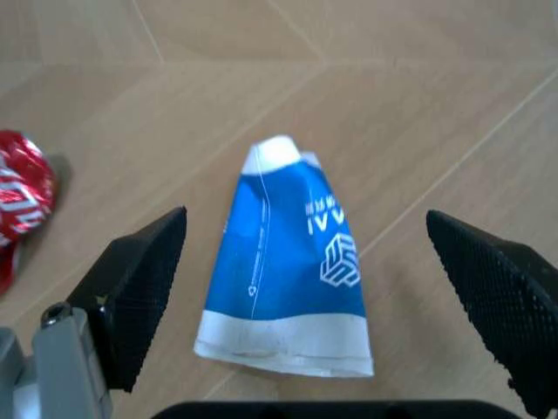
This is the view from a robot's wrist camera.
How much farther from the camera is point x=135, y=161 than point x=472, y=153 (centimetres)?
6.6
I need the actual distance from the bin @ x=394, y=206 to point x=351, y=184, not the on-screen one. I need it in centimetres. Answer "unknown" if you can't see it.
unknown
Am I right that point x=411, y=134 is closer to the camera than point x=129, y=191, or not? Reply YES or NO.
YES
